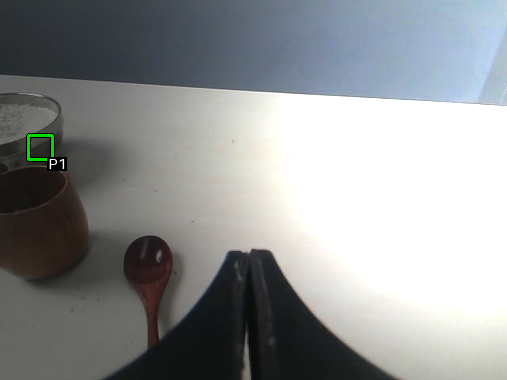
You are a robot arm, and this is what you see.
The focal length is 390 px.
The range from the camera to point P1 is 42.5 centimeters.
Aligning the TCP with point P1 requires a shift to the left.
